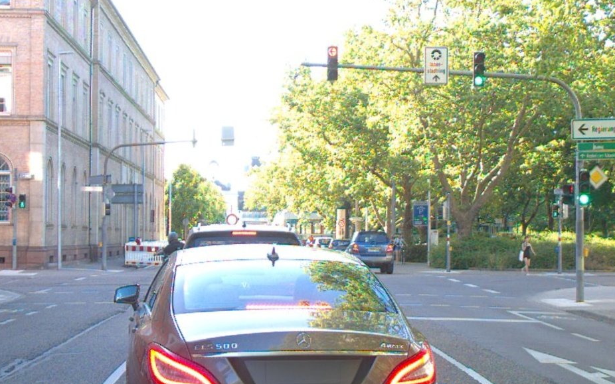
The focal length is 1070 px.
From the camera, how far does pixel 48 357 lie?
1360 cm

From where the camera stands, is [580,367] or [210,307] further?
[580,367]

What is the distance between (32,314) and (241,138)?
27327 millimetres

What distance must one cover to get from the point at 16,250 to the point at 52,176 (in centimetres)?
424

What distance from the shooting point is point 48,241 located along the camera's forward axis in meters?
45.2

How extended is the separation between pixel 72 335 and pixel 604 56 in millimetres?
36259

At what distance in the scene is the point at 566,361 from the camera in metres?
13.8

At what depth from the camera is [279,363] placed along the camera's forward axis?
18.7 feet

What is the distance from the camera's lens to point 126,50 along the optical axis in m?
69.2

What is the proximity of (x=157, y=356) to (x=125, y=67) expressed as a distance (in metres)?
64.6

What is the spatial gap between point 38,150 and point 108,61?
17.8 m

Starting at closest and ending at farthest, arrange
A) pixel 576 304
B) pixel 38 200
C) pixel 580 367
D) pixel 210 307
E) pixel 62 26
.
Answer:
pixel 210 307, pixel 580 367, pixel 576 304, pixel 38 200, pixel 62 26

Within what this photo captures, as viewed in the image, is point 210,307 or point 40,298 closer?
point 210,307

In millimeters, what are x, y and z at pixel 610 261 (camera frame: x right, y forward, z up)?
(13533, 48244, -2973)

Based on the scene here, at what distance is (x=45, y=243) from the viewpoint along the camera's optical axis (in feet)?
144

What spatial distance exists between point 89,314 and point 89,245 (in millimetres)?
34974

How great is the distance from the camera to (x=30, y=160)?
144 feet

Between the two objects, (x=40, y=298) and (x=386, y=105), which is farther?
(x=386, y=105)

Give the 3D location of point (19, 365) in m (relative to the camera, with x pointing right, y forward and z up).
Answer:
(-3.49, 12.85, -2.00)

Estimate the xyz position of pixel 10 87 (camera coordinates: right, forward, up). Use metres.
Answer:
(-12.35, 44.43, 4.11)

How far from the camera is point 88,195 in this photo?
183 feet

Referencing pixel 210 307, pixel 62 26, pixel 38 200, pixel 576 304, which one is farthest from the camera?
pixel 62 26

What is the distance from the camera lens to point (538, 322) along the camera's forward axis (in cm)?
2005
